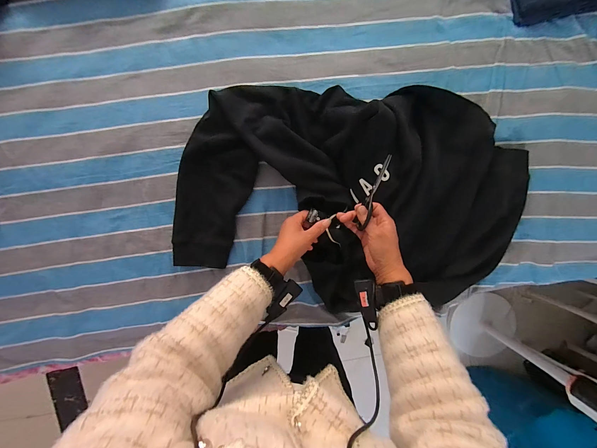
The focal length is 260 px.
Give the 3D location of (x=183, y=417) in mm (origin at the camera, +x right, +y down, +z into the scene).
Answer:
(-117, 197, 266)

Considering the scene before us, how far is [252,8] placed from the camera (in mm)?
528

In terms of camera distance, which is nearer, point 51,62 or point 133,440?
point 133,440

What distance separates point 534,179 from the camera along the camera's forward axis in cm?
55.9

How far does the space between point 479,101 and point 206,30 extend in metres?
0.582

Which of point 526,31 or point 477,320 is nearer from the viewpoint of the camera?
point 526,31

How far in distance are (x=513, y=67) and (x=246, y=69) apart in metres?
0.544

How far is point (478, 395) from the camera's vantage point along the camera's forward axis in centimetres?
33.5

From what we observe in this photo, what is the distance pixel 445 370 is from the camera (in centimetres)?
35.0

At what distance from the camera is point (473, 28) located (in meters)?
0.533

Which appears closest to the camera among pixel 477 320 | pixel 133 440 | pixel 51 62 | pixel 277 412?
pixel 133 440

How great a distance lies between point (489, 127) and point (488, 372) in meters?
1.311

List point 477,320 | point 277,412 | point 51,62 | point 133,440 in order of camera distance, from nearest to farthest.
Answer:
point 133,440 → point 277,412 → point 51,62 → point 477,320

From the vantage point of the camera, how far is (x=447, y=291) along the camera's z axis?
56.6 cm

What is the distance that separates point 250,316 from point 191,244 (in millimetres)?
241

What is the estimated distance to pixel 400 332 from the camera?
0.393 meters

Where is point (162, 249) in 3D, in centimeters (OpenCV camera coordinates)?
(-29.5, 5.5, 56.5)

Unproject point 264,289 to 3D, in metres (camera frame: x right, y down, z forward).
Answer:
(-0.053, 0.103, 0.407)

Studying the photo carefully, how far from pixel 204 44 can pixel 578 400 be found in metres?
1.463

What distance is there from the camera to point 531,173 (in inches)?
22.01

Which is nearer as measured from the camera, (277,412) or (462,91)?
(277,412)

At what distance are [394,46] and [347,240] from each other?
1.316ft

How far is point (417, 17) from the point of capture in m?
0.531
